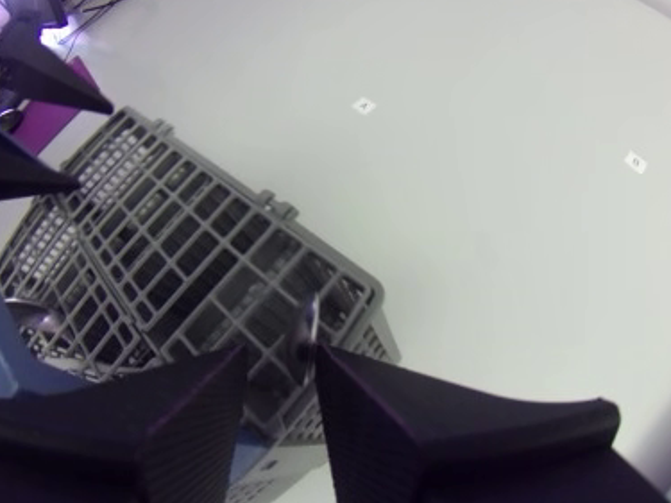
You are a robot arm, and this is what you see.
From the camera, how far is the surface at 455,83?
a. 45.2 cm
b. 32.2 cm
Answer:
b
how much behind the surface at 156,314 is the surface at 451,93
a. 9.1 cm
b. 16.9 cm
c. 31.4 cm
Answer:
b
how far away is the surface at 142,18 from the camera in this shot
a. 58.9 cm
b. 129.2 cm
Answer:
a
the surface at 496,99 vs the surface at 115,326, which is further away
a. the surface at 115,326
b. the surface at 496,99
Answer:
b
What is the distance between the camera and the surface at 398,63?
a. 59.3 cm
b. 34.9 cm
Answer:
b
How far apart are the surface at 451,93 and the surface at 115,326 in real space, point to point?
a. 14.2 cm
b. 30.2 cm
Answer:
b
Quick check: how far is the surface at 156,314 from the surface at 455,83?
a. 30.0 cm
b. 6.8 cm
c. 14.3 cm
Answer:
a
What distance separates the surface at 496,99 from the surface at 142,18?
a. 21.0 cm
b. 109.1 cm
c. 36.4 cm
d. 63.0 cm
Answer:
d
